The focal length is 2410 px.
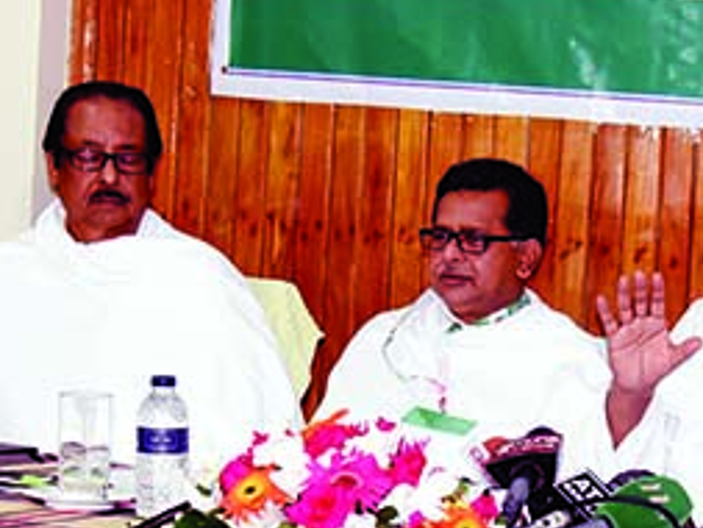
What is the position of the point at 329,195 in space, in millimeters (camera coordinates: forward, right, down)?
(5684, -52, -160)

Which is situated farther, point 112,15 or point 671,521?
point 112,15

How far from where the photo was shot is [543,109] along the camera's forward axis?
5.40 m

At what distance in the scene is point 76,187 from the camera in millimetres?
5109

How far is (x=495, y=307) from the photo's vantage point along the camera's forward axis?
4.96 metres

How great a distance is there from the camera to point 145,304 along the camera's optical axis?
5.04 meters

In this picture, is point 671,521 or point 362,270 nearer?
point 671,521

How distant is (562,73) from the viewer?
537 centimetres

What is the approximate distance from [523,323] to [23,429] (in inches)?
41.9

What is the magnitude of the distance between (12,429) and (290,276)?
0.95m

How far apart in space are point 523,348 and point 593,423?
1.37 feet

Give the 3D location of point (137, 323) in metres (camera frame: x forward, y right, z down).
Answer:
(5.03, -0.44, 0.12)

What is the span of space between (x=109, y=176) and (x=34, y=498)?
148 cm

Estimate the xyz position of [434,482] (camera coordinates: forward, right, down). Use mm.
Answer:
(2946, 102, 265)

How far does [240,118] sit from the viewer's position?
19.0ft

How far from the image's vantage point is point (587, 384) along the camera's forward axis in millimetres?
4825

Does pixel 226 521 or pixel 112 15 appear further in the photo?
pixel 112 15

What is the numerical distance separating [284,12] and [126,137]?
77cm

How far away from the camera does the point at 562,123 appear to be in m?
5.39

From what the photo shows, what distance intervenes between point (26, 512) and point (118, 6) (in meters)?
2.52

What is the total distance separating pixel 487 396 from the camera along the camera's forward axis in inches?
194
